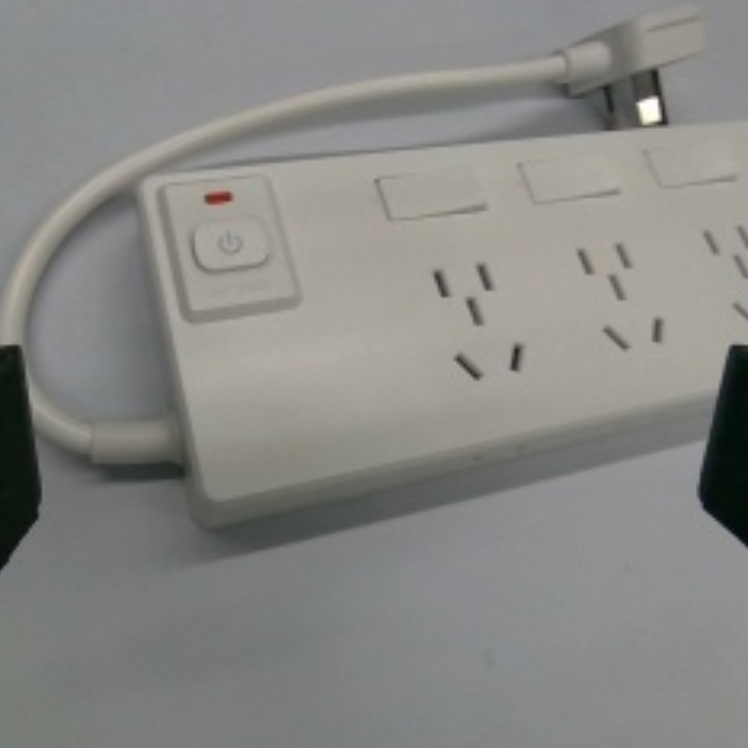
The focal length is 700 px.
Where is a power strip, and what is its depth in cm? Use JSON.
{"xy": [455, 308], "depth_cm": 17.7}
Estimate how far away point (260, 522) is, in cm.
17.3
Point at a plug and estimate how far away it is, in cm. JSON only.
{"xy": [618, 59], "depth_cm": 21.9}
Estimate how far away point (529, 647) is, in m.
0.17
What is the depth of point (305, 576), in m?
0.17
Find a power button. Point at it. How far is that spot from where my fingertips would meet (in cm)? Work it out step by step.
Where the fingertips would meet: pixel (385, 377), depth ≈ 11.2 cm
Power button: pixel (231, 244), depth ≈ 16.9 cm
Forward = object depth − fingertip depth = 16.9 − 11.2 = 5.7 cm
Right of the fingertips ≈ -3.2 cm
Down from the fingertips ≈ -3.1 cm
Straight-line distance = √(forward² + right² + down²) = √(5.7² + (-3.2)² + (-3.1)²) = 7.2 cm
